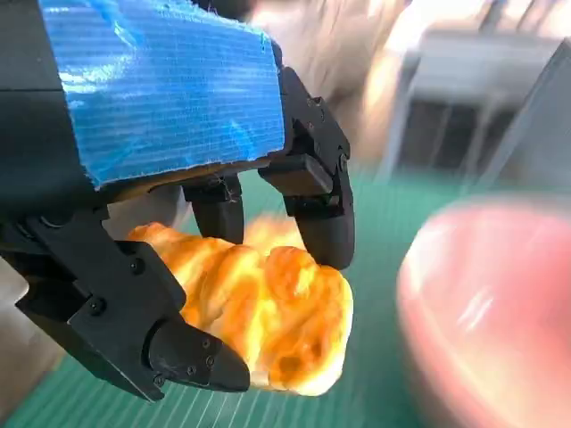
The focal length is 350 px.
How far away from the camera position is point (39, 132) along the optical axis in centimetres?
5.1

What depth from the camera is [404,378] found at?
0.239m

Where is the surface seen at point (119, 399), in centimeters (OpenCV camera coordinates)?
(-10.6, 11.8, 22.3)

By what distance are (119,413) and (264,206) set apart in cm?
23.9

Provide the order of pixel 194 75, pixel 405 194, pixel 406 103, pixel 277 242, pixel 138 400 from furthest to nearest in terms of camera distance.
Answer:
pixel 406 103 > pixel 405 194 > pixel 277 242 > pixel 138 400 > pixel 194 75

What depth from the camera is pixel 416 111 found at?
1290 millimetres

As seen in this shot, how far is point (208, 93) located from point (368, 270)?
27.8 cm

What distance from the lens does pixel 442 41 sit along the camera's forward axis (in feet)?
3.240

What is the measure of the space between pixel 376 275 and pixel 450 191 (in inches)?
7.29

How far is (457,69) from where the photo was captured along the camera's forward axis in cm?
101.3

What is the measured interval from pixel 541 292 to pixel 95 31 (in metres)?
0.318

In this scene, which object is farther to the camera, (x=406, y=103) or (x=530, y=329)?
(x=406, y=103)

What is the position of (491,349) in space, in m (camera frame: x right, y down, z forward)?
(0.152, 0.098, 0.255)

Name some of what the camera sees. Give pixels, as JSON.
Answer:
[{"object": "golden bread roll", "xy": [268, 308]}]

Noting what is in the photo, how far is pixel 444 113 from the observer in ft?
4.075

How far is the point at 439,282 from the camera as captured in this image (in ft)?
0.820

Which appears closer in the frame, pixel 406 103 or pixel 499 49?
pixel 499 49

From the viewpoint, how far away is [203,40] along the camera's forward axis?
67 millimetres
